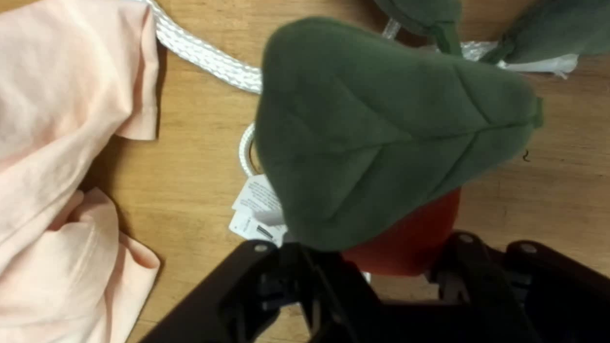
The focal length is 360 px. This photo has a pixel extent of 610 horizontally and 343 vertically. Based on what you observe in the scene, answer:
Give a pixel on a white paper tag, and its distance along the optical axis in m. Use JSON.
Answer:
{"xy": [259, 204], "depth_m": 0.195}

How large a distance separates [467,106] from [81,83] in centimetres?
17.8

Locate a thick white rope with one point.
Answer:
[209,59]

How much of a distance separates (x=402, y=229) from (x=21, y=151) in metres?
0.17

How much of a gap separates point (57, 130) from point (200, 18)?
9.1 cm

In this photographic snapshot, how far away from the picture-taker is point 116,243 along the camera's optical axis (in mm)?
202

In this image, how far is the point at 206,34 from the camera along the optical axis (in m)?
0.19

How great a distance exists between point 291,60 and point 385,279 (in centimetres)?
14.9

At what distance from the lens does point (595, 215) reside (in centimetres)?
18.1

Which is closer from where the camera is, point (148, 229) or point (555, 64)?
point (555, 64)

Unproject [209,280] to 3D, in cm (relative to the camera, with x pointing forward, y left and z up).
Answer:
(10.2, 2.7, -3.1)

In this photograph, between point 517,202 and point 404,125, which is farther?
point 517,202

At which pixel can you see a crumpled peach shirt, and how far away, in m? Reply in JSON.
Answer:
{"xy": [59, 156], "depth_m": 0.164}

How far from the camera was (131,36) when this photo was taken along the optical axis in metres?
0.18

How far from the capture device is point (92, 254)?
18.5 cm

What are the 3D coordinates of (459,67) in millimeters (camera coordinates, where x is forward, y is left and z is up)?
(90, -39, 26)

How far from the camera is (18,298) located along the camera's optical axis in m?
0.17

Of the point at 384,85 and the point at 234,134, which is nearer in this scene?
the point at 384,85

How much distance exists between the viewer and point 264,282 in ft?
0.36

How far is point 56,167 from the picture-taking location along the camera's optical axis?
16.4 centimetres
